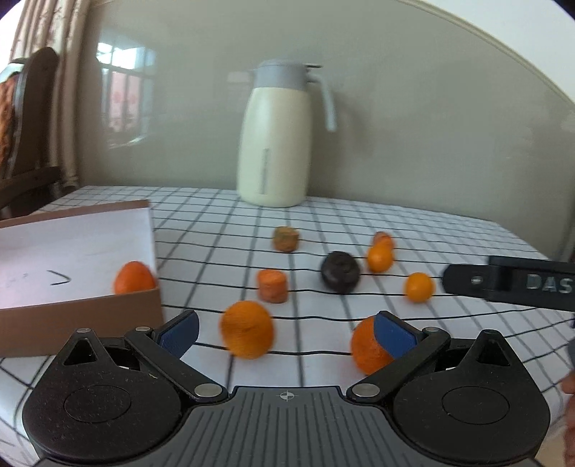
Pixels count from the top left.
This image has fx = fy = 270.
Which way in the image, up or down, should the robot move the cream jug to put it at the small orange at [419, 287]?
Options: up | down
down
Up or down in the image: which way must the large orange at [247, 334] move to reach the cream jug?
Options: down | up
up
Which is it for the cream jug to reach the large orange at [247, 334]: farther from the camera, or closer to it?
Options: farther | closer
closer
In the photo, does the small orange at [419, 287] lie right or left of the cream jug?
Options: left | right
right
